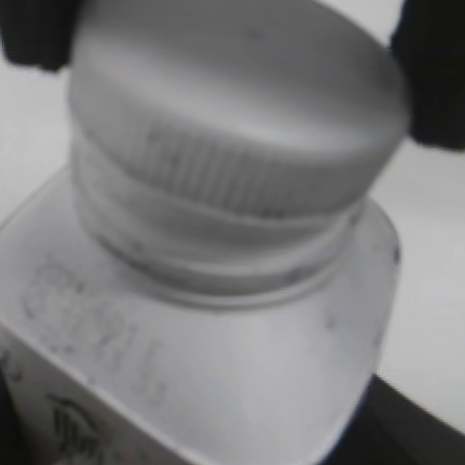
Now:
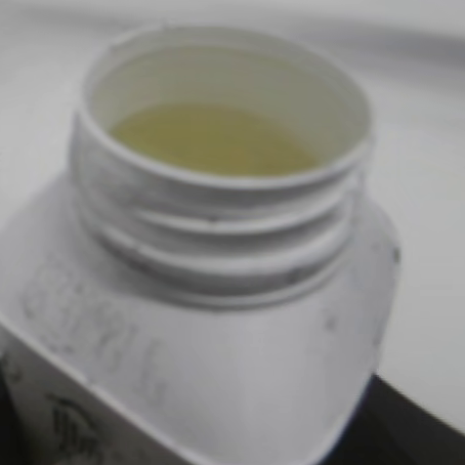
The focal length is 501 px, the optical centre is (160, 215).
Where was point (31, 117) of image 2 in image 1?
[32, 110]
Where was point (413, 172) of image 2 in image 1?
[416, 166]
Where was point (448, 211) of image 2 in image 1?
[451, 205]
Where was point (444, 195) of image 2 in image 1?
[447, 189]
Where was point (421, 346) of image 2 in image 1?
[423, 340]
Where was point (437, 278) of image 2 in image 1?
[440, 272]
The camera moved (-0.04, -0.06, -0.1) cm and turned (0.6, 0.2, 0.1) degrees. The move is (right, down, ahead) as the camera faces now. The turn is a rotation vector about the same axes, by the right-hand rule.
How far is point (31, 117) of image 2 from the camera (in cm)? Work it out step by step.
Match in image 1: (32, 110)
Lens distortion: small
Corrected for the turn = (32, 110) rotated by (-0.6, -0.2, -0.1) degrees = (30, 116)
Disparity in x = 30 - 31 = -1 px, too small to triangulate
Depth: about 24.6 cm
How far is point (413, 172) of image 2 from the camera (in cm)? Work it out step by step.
Match in image 1: (416, 166)
Lens distortion: small
Corrected for the turn = (416, 166) rotated by (-0.6, -0.2, -0.1) degrees = (413, 171)
Disparity in y = 171 - 172 = -1 px, too small to triangulate
Depth: about 26.1 cm
